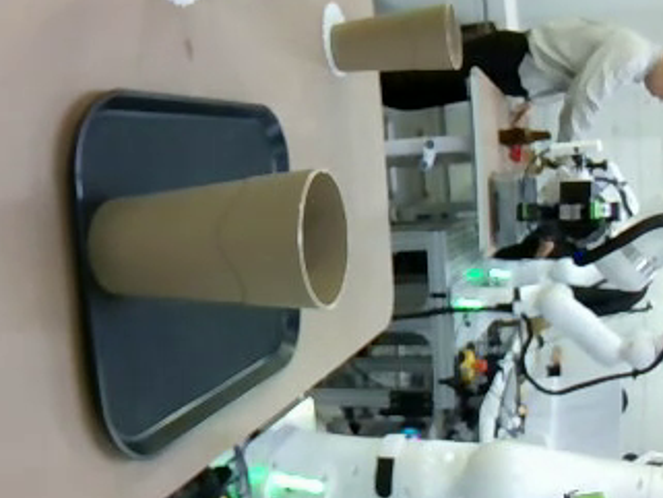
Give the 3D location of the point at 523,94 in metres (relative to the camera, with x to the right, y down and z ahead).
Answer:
(0.678, -0.552, 2.547)

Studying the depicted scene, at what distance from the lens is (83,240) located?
47.6 cm

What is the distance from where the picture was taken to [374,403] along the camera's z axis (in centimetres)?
262.8

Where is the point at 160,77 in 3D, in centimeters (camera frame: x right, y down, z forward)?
(-13.7, -13.8, 57.6)

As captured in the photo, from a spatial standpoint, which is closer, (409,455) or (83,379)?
(83,379)

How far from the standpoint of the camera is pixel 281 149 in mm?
754

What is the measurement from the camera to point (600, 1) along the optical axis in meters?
3.990

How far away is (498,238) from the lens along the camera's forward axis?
8.096 feet

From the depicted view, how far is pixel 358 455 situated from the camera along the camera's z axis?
1030mm

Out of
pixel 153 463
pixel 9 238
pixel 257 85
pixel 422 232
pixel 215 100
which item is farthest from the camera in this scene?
pixel 422 232

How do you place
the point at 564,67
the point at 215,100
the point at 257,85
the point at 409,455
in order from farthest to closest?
the point at 564,67 → the point at 409,455 → the point at 257,85 → the point at 215,100

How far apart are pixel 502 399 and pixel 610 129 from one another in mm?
2509

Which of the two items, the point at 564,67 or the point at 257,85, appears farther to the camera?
the point at 564,67

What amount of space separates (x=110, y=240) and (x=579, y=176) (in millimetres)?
803

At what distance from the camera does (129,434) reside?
51.9 cm

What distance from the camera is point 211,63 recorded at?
0.655 meters

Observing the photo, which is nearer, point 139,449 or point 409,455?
point 139,449

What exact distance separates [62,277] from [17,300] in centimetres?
4.6

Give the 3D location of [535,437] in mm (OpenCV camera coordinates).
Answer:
(739, 675, 2566)

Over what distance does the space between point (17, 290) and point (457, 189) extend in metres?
2.928

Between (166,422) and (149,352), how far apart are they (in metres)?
0.061

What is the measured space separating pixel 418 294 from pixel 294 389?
1860mm

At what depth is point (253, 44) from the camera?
737mm
